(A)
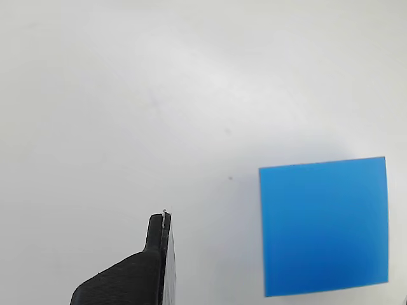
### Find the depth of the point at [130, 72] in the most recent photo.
263 mm

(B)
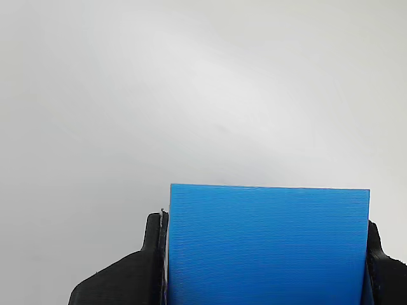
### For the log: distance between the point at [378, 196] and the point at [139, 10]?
164 mm

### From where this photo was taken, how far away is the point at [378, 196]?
217 mm

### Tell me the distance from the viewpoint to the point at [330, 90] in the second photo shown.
222 mm

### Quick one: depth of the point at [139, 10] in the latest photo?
229 mm

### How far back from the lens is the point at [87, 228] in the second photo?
220 mm

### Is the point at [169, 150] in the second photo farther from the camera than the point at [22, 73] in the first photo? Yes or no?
no

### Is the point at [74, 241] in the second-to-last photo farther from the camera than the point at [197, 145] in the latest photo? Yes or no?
yes

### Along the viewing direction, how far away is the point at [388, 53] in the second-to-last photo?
246 mm

